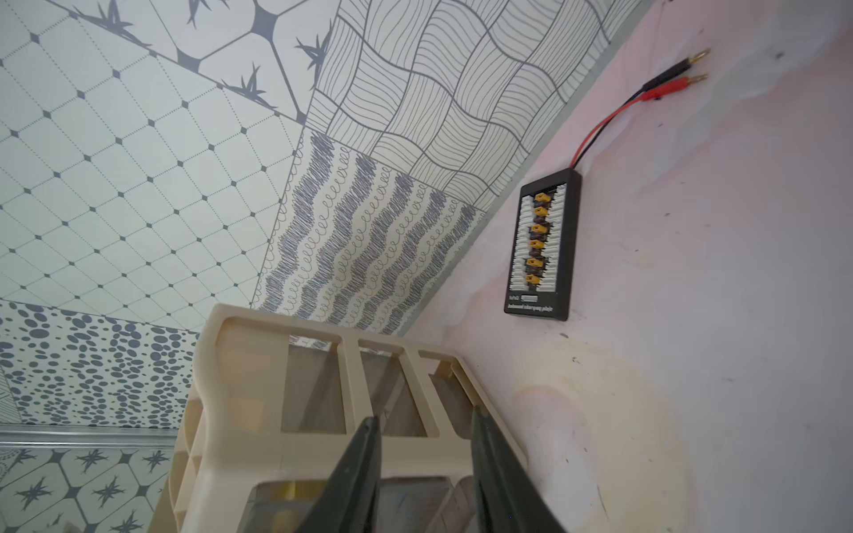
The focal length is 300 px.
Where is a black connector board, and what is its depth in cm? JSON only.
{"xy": [549, 202], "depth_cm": 31.7}
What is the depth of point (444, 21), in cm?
30.3
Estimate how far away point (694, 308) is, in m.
0.202
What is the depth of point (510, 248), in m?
0.373
